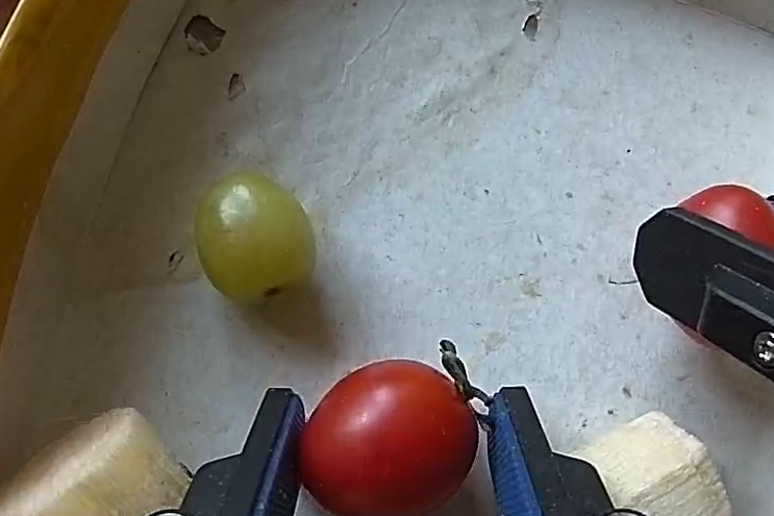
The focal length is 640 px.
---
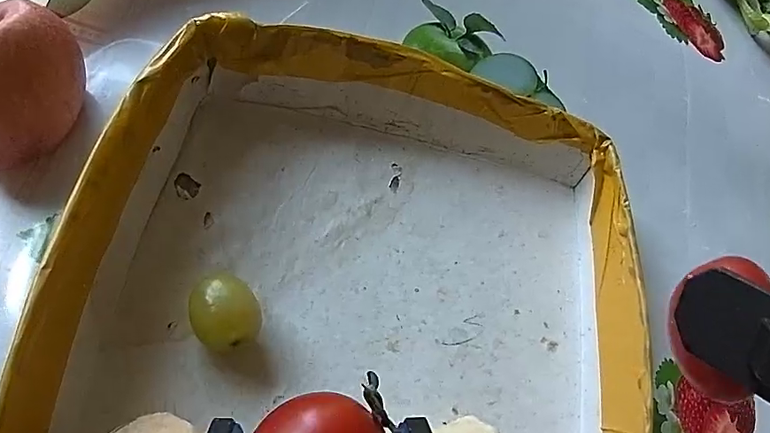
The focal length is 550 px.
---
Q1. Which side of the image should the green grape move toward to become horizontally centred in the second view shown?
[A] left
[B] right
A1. B

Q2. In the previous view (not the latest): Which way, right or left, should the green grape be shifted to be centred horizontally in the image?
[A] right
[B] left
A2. A

